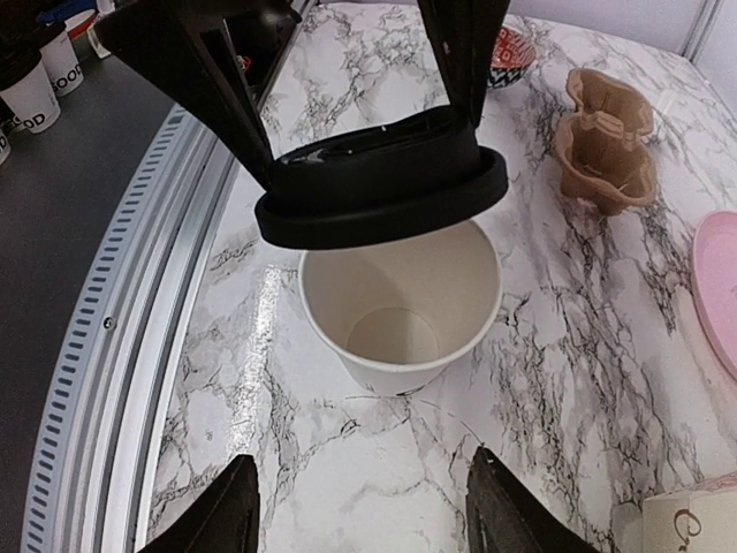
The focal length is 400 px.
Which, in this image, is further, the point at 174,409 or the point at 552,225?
the point at 552,225

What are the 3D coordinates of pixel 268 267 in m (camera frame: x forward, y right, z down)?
(0.300, -0.069, -0.005)

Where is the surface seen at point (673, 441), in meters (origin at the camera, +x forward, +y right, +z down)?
(0.211, 0.231, 0.123)

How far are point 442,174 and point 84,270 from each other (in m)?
0.35

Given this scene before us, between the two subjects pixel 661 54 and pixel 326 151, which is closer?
pixel 326 151

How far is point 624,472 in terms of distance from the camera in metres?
0.21

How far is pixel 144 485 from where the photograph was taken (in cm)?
22.0

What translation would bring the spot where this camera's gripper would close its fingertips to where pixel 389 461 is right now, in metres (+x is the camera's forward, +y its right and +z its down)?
(0.133, 0.018, 0.063)

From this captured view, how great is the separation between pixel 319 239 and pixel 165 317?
0.23 meters

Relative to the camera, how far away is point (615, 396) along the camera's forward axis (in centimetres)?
23.4

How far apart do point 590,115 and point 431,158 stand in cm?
34.3

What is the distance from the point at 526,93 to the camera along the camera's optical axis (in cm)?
40.5

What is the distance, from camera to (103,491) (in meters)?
0.22

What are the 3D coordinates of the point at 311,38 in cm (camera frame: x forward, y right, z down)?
(48.8, -6.7, -33.0)

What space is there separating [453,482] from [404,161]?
202 millimetres

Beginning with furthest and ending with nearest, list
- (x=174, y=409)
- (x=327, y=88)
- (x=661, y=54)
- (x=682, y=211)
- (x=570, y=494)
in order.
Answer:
(x=661, y=54) > (x=327, y=88) > (x=682, y=211) > (x=174, y=409) > (x=570, y=494)

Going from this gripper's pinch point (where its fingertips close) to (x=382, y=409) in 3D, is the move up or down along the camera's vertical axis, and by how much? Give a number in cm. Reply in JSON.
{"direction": "down", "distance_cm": 3.4}

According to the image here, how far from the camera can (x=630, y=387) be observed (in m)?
0.24

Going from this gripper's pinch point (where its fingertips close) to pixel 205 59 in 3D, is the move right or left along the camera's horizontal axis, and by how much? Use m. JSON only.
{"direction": "left", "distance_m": 0.040}

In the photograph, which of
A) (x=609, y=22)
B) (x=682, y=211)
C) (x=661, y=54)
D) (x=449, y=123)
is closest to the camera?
(x=449, y=123)

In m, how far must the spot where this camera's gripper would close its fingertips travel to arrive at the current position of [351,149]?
0.11

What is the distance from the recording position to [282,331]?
0.27 metres

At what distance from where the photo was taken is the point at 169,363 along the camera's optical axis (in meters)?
0.27

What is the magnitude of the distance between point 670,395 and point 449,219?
10.69 inches

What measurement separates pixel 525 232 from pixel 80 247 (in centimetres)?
41.3

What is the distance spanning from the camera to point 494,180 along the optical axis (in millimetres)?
105

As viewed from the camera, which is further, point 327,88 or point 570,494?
point 327,88
